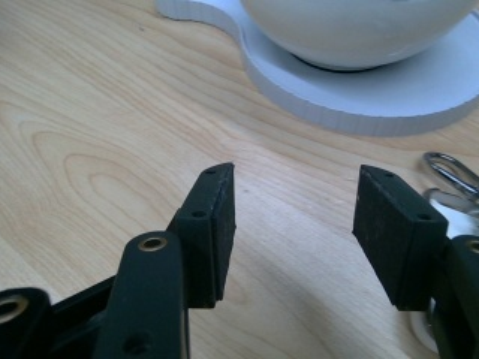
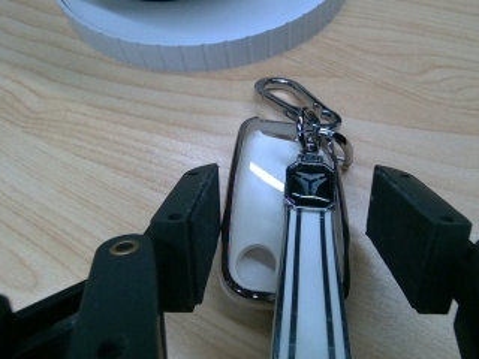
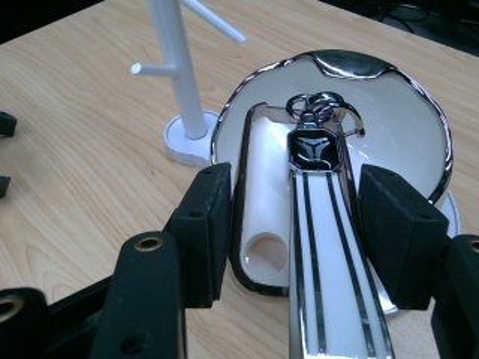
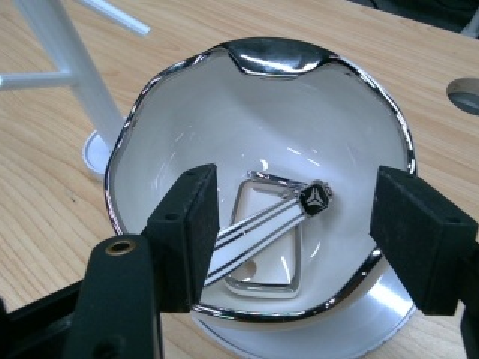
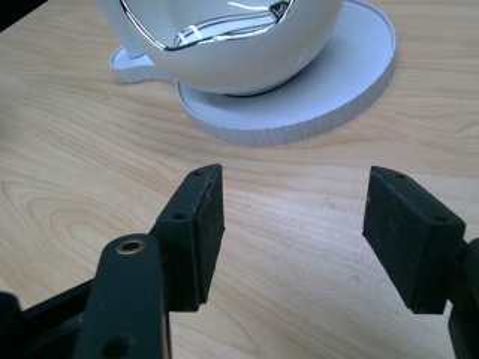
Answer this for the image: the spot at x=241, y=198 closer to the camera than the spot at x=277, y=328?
No
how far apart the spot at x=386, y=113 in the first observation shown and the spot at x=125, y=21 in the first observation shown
approx 0.210m
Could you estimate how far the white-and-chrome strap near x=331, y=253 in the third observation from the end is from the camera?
It's roughly 0.076m from the lens.
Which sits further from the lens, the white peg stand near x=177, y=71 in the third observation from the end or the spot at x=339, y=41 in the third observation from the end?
It's the spot at x=339, y=41 in the third observation from the end.
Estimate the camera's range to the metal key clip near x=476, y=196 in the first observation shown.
Depth: 0.143m.
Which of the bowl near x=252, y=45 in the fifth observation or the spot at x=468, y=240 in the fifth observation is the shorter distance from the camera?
Pretty sure it's the spot at x=468, y=240 in the fifth observation.
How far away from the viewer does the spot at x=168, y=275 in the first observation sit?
Around 0.062m.
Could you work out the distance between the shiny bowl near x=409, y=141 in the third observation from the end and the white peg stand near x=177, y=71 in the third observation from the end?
0.166m or so.
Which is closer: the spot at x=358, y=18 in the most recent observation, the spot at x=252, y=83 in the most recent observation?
That would be the spot at x=252, y=83 in the most recent observation.
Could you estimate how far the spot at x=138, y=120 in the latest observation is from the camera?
Looks like 0.271m.
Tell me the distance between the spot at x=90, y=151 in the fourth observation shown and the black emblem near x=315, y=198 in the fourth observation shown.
~0.178m
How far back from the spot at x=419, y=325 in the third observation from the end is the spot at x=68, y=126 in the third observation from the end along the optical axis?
It's 0.152m farther away.
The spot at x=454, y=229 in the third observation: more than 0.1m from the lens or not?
Yes
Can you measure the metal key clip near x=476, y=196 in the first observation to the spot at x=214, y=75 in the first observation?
I get 0.165m.
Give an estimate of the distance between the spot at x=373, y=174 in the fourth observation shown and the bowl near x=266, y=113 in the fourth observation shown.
My estimate is 0.068m.
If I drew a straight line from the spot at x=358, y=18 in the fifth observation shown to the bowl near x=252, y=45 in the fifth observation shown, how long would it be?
Somewhere around 0.126m.
